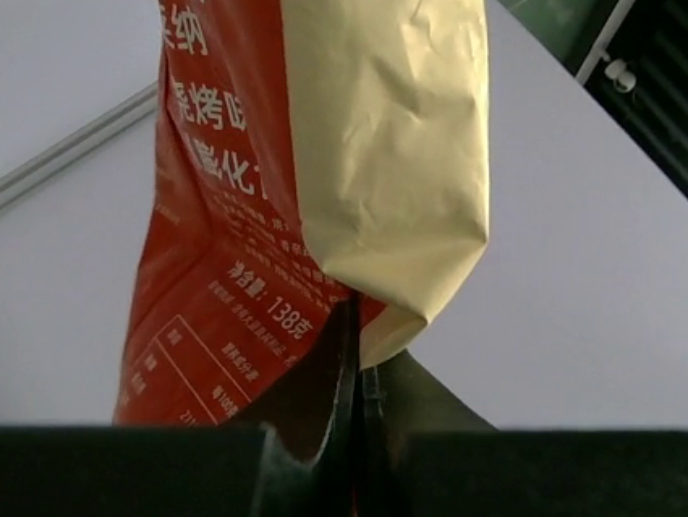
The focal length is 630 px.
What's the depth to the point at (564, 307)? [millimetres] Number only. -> 820
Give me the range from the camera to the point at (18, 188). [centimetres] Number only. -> 90.8
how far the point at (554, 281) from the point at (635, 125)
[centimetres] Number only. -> 244.4
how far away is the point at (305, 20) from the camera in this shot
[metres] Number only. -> 0.098
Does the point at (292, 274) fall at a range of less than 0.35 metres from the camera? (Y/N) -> Y
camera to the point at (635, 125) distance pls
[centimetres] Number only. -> 290.8
